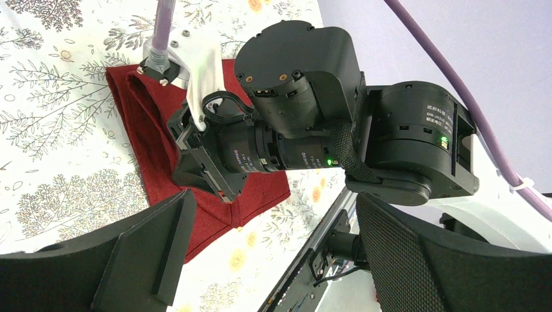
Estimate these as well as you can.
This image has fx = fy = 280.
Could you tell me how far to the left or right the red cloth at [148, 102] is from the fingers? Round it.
Left 6 in
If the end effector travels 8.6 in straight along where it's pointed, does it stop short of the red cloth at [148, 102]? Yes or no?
No
